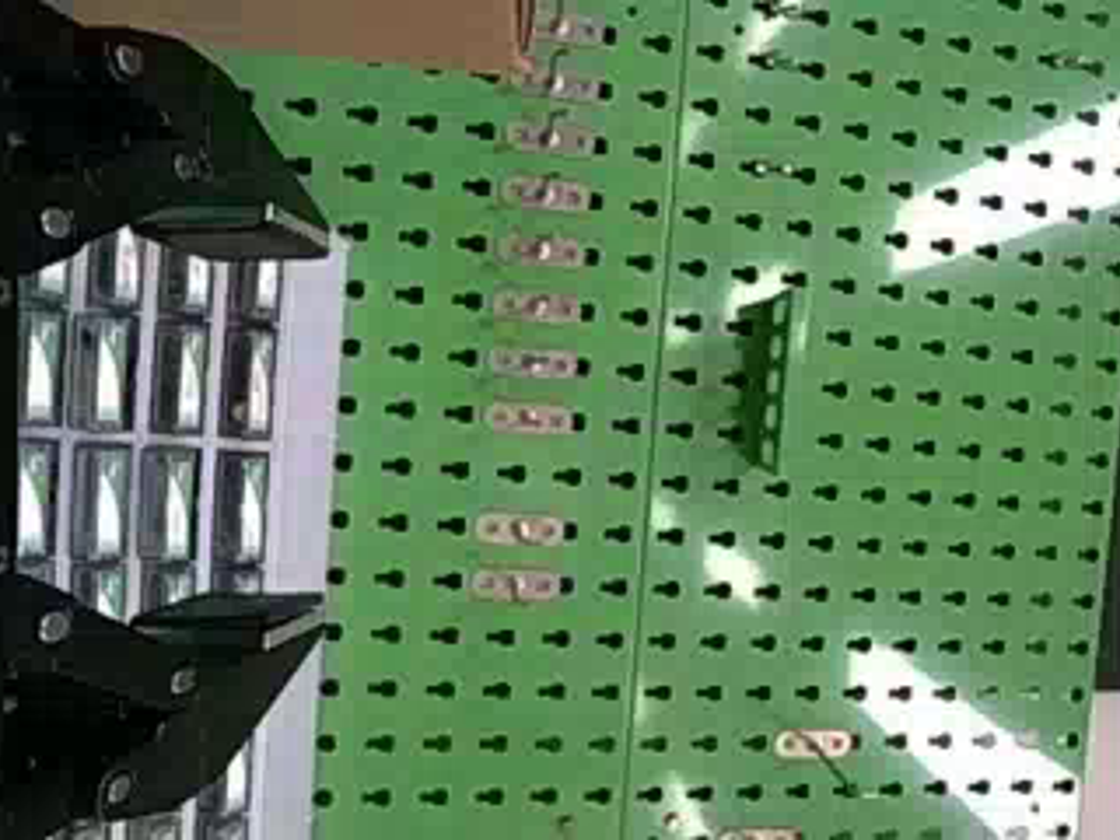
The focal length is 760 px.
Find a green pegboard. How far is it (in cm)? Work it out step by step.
Pixel: (866, 159)
Opposite edges: (341, 420), (1118, 420)
Size in pixels = 1118 - 341 = 777 px
Actual size ≈ 85.1 cm
Depth = focal length × actual size / size in pixels = 760 × 85.1 / 777 = 83.2 cm
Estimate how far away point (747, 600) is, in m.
0.81
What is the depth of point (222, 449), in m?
0.55
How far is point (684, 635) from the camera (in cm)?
79.6
